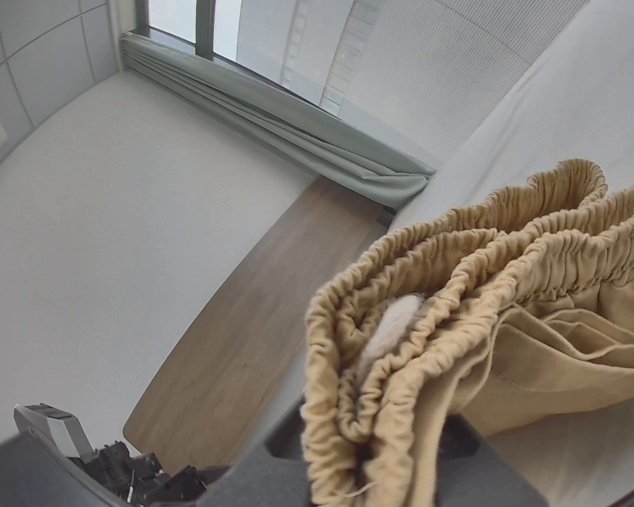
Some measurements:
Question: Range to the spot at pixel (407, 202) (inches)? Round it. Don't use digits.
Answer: Forty-three inches.

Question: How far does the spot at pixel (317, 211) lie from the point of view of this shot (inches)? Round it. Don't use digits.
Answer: Forty-seven inches.

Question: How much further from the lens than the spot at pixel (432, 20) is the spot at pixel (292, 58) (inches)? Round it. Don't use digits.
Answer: Eighteen inches.

